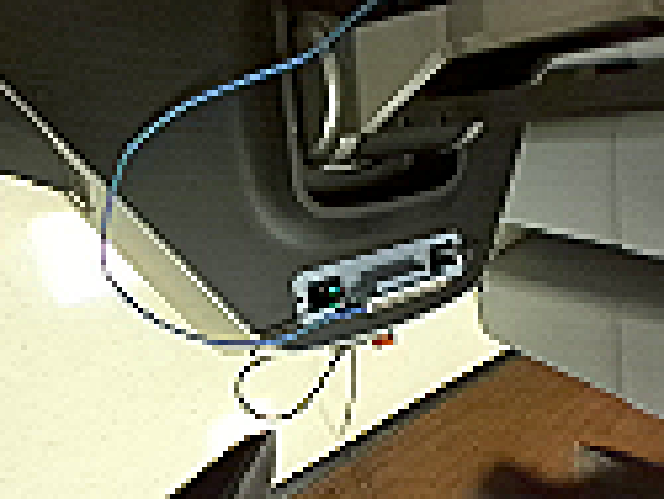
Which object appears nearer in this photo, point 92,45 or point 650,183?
point 92,45

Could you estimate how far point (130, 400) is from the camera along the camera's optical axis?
73.0 cm

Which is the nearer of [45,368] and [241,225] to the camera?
[241,225]

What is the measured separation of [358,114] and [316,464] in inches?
31.24

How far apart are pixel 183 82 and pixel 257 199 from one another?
0.111 metres

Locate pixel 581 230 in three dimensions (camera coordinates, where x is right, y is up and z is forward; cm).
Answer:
(45.3, 3.4, 85.9)

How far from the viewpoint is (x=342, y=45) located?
362 mm

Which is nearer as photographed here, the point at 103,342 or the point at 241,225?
the point at 241,225

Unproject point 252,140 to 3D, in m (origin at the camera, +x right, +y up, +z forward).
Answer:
(-0.068, 0.094, 0.415)

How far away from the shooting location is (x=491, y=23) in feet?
0.908

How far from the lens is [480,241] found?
591 mm

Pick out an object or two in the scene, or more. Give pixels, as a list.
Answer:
- blue cable (151, 130)

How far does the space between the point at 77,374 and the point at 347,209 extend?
19.63 inches

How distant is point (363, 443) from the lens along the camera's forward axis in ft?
3.281

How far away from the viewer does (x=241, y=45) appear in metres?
0.409

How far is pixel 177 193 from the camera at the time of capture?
1.295 feet

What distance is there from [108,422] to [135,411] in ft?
0.124

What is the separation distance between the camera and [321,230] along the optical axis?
1.521 ft
